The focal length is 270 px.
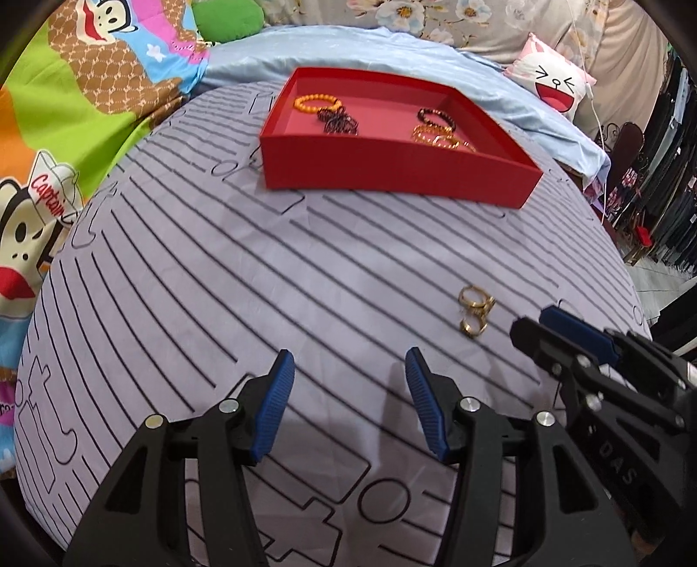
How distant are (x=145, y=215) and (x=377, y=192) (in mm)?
200

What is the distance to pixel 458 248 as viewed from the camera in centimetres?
18.6

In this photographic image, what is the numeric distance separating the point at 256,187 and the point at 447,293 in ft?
0.546

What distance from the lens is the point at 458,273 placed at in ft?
0.569

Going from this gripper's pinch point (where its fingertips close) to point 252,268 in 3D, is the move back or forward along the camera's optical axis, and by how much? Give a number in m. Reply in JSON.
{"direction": "forward", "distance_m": 0.030}

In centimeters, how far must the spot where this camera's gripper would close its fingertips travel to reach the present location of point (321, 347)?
1.6

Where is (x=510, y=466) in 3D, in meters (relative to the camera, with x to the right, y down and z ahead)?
(0.092, 0.104, 0.104)

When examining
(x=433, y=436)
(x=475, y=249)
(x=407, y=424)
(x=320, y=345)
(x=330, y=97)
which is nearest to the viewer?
(x=433, y=436)

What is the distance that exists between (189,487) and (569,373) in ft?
0.596

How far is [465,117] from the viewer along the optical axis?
29.5 cm

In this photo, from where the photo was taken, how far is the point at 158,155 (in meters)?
0.227

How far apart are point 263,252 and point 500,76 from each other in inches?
47.35

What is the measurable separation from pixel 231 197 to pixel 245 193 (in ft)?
0.039

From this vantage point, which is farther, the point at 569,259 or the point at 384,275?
the point at 569,259

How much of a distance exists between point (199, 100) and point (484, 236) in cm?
48.3

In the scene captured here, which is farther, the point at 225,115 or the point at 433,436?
the point at 225,115

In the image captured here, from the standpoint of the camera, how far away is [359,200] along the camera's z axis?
20.1 centimetres

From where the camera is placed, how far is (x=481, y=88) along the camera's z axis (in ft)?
1.449

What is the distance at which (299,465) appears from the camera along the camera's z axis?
0.340 feet

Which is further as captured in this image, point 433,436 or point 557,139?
point 557,139

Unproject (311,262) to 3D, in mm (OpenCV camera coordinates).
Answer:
(-23, -13, 167)

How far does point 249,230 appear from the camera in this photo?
176 mm

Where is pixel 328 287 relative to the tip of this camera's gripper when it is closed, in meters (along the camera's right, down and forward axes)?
(-0.011, -0.033, 0.028)

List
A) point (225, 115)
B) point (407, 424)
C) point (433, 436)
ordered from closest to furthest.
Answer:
point (433, 436) < point (407, 424) < point (225, 115)

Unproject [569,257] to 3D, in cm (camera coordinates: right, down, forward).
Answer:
(22.2, -2.7, 20.0)

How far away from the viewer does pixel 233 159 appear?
0.730 ft

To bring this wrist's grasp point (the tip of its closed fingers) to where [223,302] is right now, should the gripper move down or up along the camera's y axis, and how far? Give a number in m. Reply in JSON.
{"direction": "up", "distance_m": 0.024}
